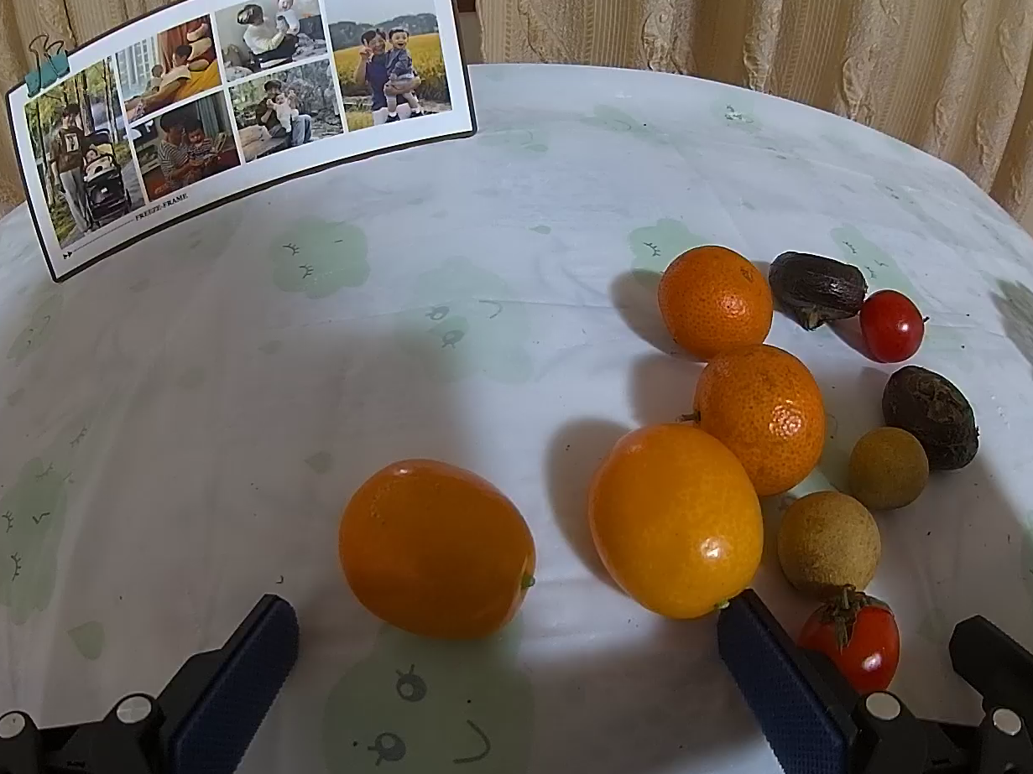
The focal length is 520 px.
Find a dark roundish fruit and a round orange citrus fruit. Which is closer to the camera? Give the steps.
Dark roundish fruit: at (920, 402), depth ≈ 12.8 cm
Round orange citrus fruit: at (435, 547), depth ≈ 9.3 cm
Comparison: 9.3 < 12.8
Closer to the camera: round orange citrus fruit
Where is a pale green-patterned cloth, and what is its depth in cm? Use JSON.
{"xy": [137, 448], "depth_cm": 14.3}
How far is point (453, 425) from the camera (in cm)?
14.6
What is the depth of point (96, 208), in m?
0.212
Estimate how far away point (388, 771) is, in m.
0.091
